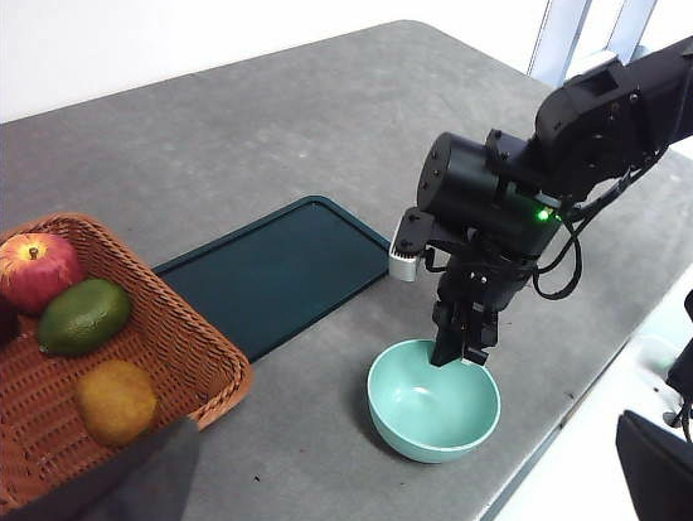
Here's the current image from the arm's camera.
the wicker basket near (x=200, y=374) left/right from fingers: Left by 18.6 centimetres.
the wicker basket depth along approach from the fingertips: 34.5 centimetres.
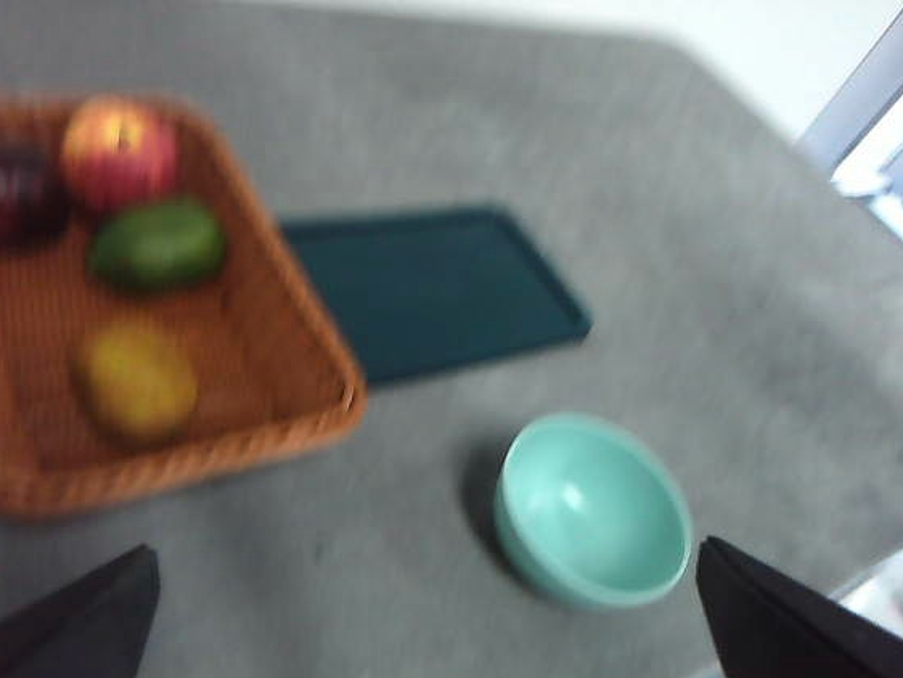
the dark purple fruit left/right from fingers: Left by 23.5 centimetres.
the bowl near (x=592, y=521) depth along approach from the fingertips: 30.7 centimetres.
